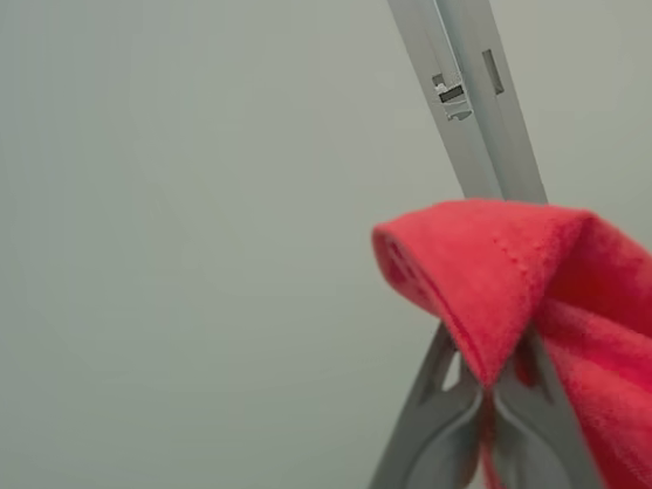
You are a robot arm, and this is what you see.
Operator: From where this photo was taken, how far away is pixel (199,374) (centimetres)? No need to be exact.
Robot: 47 cm
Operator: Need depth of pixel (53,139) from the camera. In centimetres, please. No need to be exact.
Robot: 41 cm
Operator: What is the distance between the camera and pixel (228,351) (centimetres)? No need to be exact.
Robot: 47 cm
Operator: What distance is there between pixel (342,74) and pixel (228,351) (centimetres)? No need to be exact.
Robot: 23 cm
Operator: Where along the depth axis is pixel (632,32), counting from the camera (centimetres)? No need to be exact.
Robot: 43 cm
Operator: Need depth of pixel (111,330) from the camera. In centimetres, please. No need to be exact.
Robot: 46 cm
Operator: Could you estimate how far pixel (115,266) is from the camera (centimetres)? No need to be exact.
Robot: 44 cm
